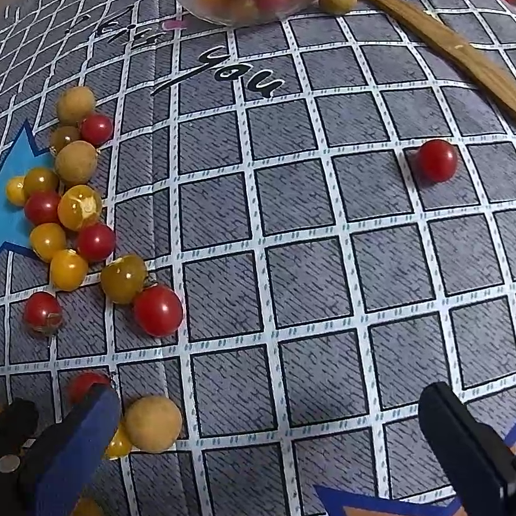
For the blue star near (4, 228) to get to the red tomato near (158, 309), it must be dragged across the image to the right.
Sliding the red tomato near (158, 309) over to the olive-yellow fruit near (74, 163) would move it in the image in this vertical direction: up.
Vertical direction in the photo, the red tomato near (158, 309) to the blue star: up.
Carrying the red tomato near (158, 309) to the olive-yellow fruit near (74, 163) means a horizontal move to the left in the frame.
